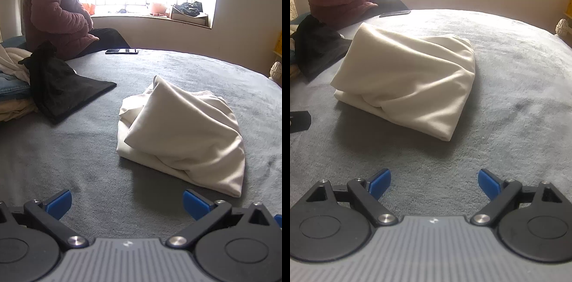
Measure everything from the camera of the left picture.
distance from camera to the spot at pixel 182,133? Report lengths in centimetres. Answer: 28.8 cm.
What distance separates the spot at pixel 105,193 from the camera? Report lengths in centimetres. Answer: 29.6 cm.
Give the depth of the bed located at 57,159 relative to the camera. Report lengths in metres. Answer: 0.344 m.
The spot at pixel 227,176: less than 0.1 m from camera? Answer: No.
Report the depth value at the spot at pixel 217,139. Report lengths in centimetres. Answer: 29.6 cm.
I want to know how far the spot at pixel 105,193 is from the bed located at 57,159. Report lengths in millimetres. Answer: 140 mm.
